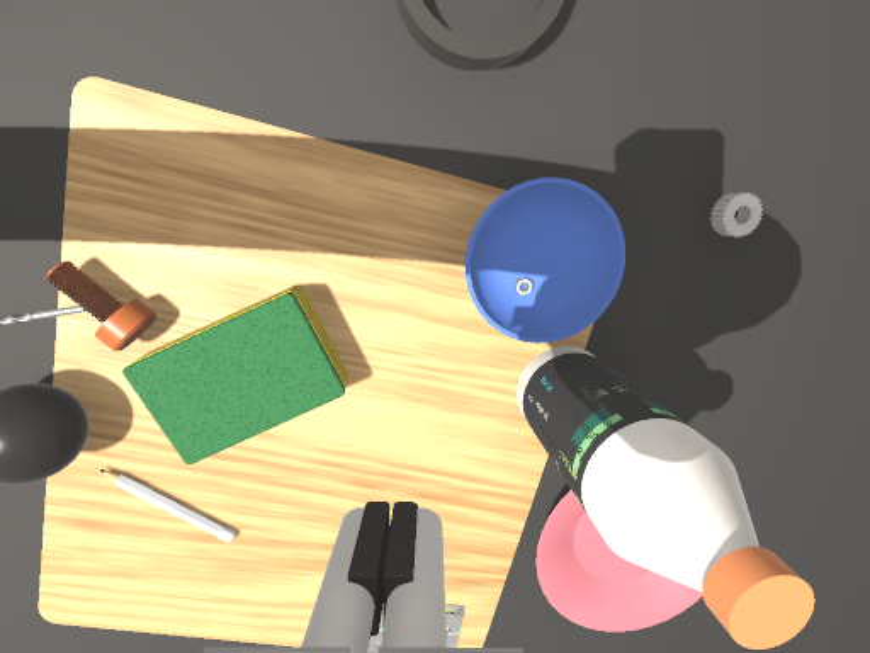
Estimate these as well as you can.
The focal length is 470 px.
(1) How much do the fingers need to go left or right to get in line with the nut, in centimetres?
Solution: right by 7.0 cm
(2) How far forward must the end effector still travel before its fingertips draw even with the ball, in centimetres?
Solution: around 13.1 cm
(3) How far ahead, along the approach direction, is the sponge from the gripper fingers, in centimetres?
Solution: around 15.3 cm
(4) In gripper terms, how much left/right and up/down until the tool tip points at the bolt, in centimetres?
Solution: left by 17.5 cm and up by 3.4 cm
